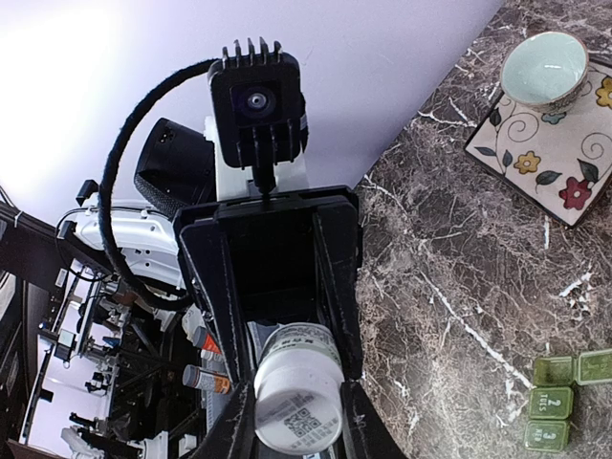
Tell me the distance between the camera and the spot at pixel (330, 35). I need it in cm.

50.2

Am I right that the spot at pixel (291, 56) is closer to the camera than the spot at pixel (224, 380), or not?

yes

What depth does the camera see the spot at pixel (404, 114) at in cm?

60.2

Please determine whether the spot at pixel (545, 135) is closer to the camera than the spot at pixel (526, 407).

no

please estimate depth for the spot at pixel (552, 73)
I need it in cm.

28.4

